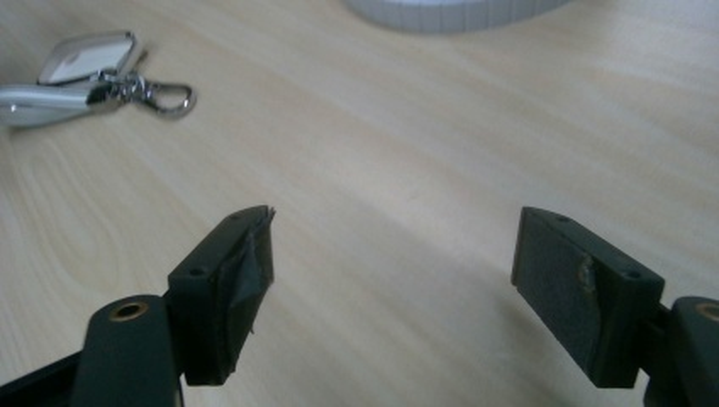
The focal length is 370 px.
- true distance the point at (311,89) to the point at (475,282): 4.8 inches
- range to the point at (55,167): 8.4 inches
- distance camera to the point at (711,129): 4.9 inches
